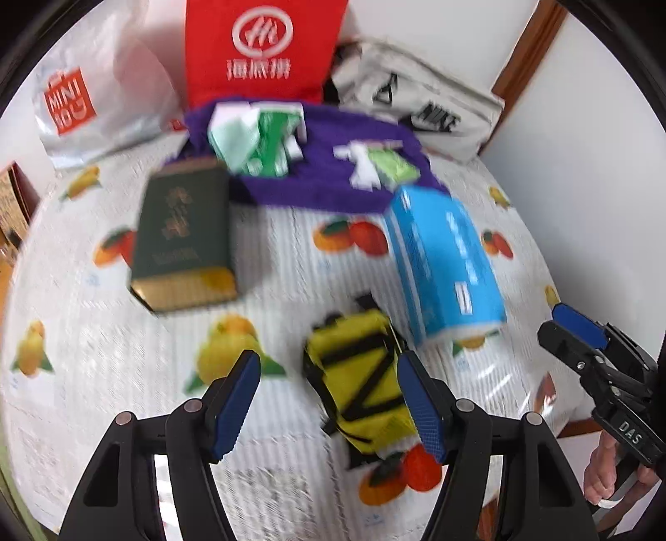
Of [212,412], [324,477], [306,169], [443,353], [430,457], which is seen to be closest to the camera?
[212,412]

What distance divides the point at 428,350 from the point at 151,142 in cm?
46.5

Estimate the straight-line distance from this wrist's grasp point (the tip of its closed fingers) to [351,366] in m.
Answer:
0.061

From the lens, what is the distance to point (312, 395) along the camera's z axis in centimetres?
18.9

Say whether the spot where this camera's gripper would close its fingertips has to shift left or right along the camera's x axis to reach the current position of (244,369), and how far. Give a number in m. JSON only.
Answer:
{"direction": "left", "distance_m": 0.034}

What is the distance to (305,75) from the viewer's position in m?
0.297

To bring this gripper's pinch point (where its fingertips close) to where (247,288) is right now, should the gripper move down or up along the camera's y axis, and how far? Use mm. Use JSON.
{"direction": "up", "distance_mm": 36}

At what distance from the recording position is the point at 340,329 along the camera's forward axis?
0.619 feet

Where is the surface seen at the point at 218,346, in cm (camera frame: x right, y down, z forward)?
(-8.9, 4.6, 18.9)

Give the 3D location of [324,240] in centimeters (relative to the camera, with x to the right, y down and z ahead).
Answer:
(-0.5, -5.0, 25.9)

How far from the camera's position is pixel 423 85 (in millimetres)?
303

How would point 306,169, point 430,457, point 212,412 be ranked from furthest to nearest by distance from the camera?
point 306,169
point 430,457
point 212,412

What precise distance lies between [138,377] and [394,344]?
0.213 m

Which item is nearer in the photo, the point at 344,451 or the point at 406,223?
the point at 344,451

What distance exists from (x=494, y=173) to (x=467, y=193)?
0.351 meters

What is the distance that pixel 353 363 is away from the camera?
0.186m

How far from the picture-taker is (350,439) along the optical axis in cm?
16.7

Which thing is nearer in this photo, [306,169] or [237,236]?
[237,236]

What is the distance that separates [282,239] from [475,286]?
188 millimetres

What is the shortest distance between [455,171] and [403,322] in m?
0.357

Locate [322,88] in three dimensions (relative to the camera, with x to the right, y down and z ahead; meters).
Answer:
(-0.011, -0.334, 0.329)

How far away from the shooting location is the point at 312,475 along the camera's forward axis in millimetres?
159

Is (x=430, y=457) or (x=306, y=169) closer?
(x=430, y=457)

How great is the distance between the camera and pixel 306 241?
0.830 ft

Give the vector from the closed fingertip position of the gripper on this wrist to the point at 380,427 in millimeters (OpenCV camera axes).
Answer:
(37, 64, 31)

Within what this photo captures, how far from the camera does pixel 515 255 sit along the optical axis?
343 millimetres

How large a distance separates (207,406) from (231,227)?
0.204 m
